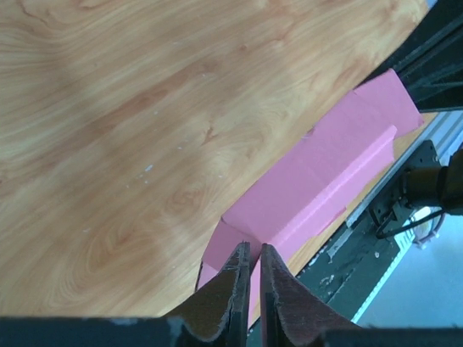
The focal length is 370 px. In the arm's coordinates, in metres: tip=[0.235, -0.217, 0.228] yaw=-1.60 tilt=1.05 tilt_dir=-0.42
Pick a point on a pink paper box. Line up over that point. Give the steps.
Pink paper box: pixel (300, 195)
Where the gripper would land: (118, 232)
Offset right in the image ≈ 0.018 m
Offset up in the image ≈ 0.023 m
Image right, in the arm's axes = (cos(yaw), sin(yaw)) = (cos(-1.60), sin(-1.60)) = (-0.029, -1.000)
Image up, in the arm's axes = (-sin(yaw), cos(yaw)) = (1.000, -0.029)
Move = offset right · image right + offset up · image up = 0.018 · (-0.029, -1.000) + 0.023 · (1.000, -0.029) = (0.022, -0.019) m
New position = tip + move = (0.235, -0.217) + (0.022, -0.019) = (0.257, -0.236) m
Distance to move = √(0.022² + (-0.019)²) = 0.029 m
Already lined up (within 0.02 m)? 0.029 ≥ 0.02, so no
